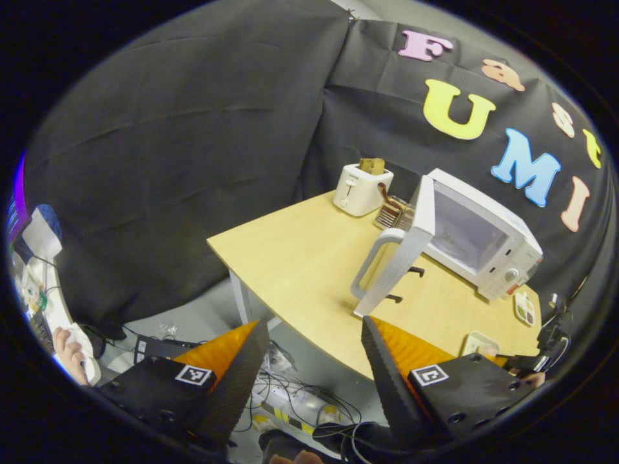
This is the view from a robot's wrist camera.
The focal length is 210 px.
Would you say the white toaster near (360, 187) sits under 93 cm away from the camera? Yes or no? Yes
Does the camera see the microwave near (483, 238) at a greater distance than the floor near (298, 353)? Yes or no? No
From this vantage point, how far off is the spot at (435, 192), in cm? ~50 cm
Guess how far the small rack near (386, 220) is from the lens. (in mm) ~668 mm
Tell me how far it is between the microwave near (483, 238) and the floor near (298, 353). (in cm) ~105 cm
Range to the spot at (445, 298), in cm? ~46 cm
